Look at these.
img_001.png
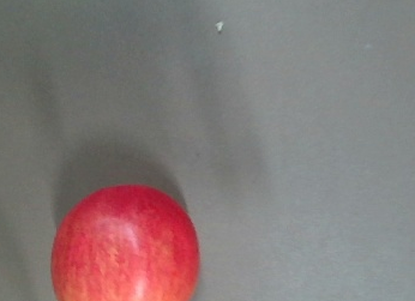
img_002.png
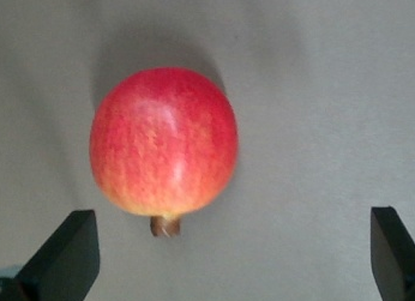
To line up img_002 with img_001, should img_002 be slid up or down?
down
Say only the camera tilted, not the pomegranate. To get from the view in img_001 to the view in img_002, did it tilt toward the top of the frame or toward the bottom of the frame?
toward the bottom of the frame
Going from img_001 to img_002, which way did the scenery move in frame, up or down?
up
